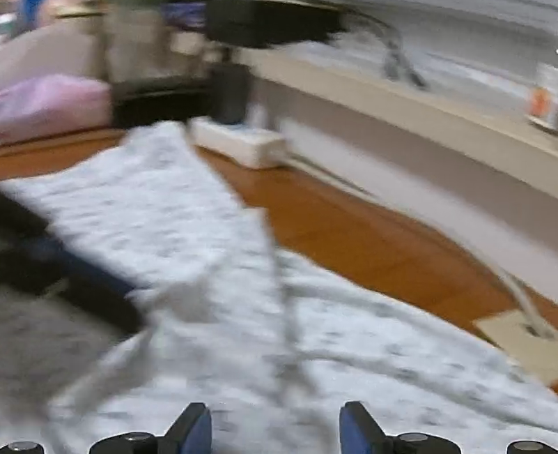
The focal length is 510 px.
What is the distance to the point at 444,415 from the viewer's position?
0.221 meters

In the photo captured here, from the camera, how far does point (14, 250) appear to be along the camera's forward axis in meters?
0.164

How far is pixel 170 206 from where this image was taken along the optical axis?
1.290 feet

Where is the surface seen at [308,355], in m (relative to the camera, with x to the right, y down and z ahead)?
(0.015, 0.063, 0.255)

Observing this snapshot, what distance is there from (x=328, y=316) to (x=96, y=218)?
19.2 cm

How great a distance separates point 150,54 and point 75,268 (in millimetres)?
654

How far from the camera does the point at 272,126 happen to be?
24.50 inches

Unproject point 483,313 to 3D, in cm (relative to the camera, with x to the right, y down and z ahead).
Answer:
(13.5, 5.5, 32.6)

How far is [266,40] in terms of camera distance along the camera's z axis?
57.6 cm

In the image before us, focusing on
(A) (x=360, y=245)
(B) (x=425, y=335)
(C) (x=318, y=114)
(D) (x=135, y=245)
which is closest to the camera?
(B) (x=425, y=335)

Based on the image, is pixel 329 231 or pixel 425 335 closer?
pixel 425 335

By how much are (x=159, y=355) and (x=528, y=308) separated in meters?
0.239

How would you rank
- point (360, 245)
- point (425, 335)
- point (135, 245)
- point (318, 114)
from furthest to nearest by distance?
1. point (318, 114)
2. point (360, 245)
3. point (135, 245)
4. point (425, 335)

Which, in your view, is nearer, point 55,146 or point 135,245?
point 135,245

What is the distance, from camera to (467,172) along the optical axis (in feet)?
1.317

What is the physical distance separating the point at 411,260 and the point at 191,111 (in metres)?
0.384

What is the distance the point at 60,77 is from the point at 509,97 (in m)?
0.510

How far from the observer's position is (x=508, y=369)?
256mm

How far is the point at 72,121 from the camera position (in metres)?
0.603

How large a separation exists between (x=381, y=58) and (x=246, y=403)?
0.386 meters

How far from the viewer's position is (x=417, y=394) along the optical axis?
0.233 meters

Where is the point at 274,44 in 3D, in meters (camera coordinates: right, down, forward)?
(-0.005, -0.210, 0.577)
